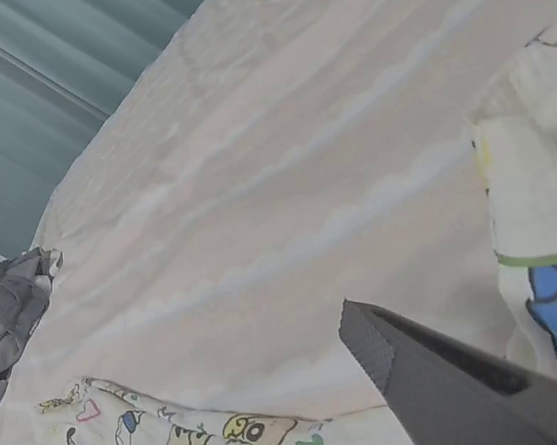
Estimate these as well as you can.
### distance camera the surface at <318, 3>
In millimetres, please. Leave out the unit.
324

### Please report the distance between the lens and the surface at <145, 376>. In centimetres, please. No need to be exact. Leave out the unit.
27

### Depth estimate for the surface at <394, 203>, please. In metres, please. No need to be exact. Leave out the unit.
0.19

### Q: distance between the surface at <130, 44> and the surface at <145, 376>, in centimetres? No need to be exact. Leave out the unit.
129

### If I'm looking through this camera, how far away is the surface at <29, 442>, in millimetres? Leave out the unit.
359

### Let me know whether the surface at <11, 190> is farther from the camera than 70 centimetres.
yes

